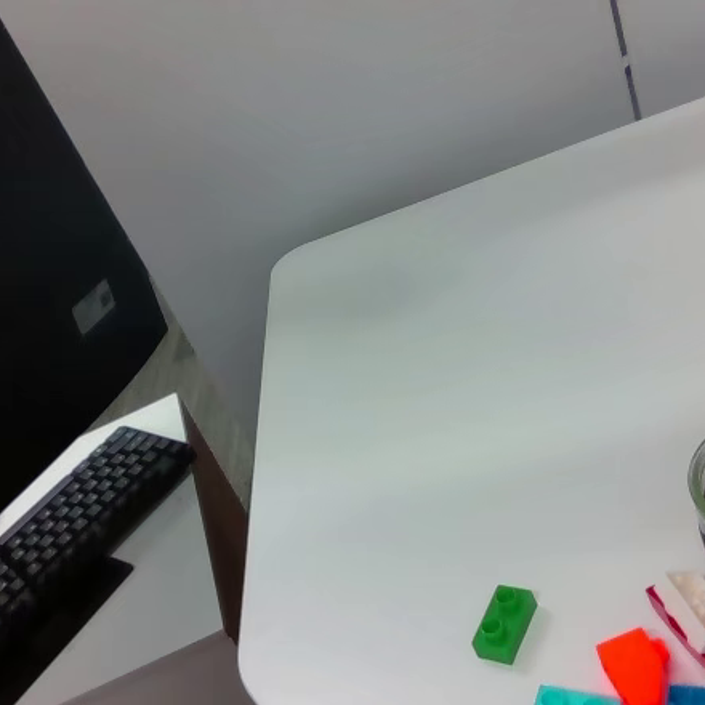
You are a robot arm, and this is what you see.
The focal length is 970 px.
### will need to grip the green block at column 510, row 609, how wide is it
1.8 cm.

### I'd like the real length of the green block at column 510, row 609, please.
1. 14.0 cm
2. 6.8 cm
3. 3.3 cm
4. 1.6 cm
3

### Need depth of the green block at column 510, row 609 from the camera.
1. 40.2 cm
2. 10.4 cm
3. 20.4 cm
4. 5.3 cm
1

